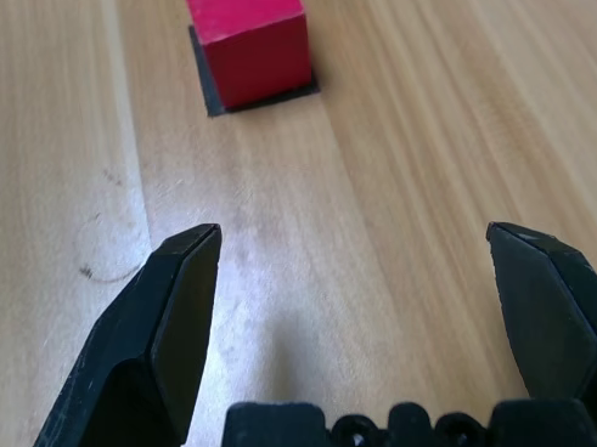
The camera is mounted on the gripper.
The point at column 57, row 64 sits 216mm from the camera.
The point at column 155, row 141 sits 198mm from the camera.
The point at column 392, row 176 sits 187mm from the camera.
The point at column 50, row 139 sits 201mm from the camera.
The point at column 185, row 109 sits 204mm from the camera.
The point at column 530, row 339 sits 100mm from the camera.
